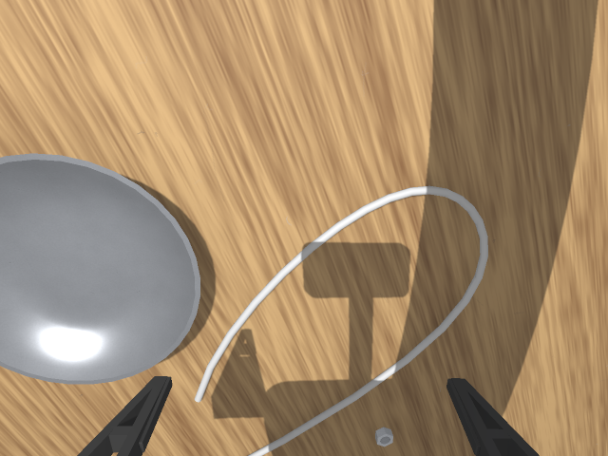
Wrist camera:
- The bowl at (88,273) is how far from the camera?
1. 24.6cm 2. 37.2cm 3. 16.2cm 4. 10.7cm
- 1
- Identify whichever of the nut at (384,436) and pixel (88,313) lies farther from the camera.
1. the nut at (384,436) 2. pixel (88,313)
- 1
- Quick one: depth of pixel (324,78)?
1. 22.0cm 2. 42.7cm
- 1
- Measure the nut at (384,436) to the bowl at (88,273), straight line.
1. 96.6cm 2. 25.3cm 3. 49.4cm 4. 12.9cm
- 2
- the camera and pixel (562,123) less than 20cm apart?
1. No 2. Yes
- 1
